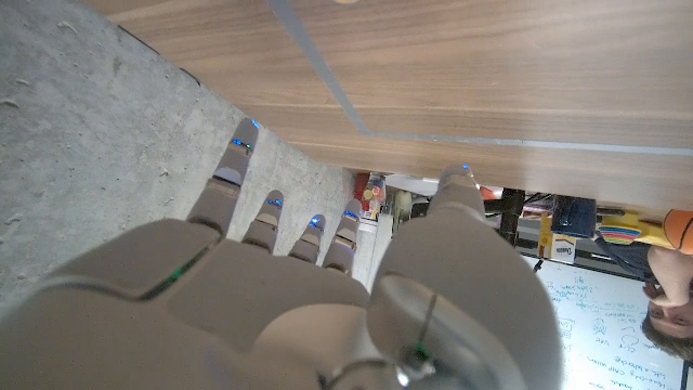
I need the actual distance from the point at (450,120) to the table at (488,75), not the on-screen one. Measure in cm. Digits only.
=> 9.1
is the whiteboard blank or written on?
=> written on
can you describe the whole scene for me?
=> a grey robot hand with small blue lights on its fingers is stretched out near a wood-grain surface marked with grey tape. the view is upside down, with a bare grey concrete-looking surface on the left. on the right there's a person, an orange ball, some clutter and a whiteboard.
So how far away from us is the table at (488,75) in this picture, in cm? Digits only.
=> 21.3
Depth reading at the point at (106,108), in cm? Digits only.
=> 26.6
From the camera, how far is the point at (66,224), in cm? Digits only.
=> 24.9
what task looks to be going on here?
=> no clear task is under way, the robot hand is just held out by the wooden surface without gripping anything.
